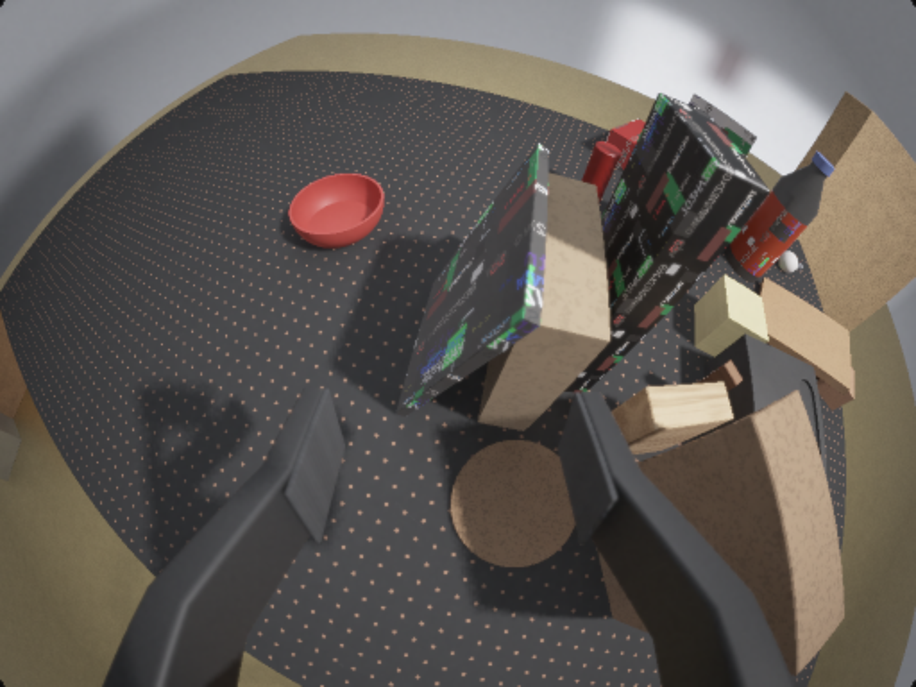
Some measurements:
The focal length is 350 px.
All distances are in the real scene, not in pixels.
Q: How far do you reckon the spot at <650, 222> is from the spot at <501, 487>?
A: 18.9 cm
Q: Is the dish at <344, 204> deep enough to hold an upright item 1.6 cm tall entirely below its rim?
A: Yep
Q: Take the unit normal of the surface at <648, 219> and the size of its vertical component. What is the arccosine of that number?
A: 90°
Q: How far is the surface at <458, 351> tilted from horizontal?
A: 69°
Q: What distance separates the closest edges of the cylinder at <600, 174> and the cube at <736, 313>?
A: 16.4 cm
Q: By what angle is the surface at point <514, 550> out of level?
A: 0°
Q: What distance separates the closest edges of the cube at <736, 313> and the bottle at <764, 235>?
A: 10.5 cm
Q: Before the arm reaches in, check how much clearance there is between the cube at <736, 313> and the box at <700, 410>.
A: 10.4 cm
